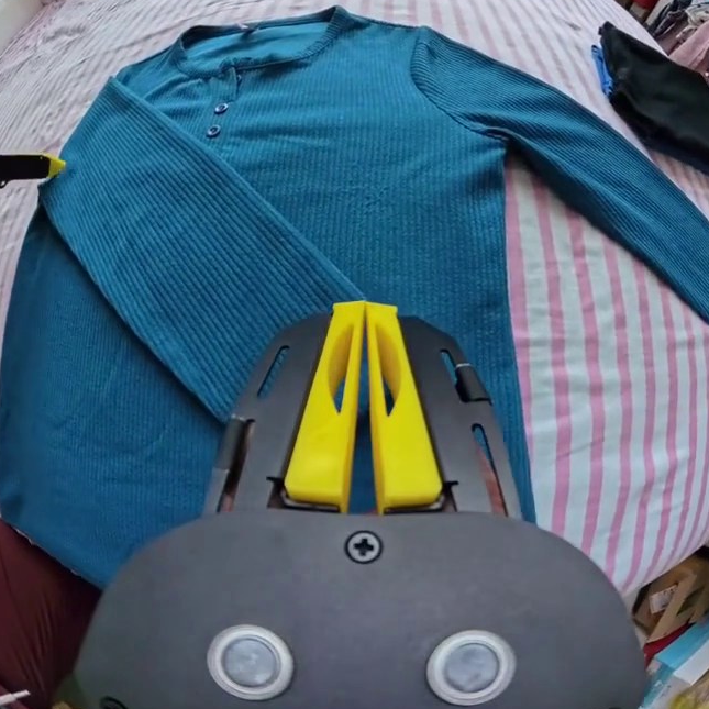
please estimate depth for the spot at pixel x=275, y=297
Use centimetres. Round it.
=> 27 cm or so.
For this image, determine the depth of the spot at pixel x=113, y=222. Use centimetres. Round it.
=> 27 cm, roughly.
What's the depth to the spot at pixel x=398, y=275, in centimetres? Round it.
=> Approximately 27 cm.
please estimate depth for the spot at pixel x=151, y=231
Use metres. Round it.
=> Depth: 0.27 m.
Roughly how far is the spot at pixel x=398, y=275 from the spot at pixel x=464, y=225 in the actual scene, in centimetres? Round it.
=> Roughly 8 cm.
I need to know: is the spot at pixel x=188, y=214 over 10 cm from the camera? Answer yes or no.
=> yes
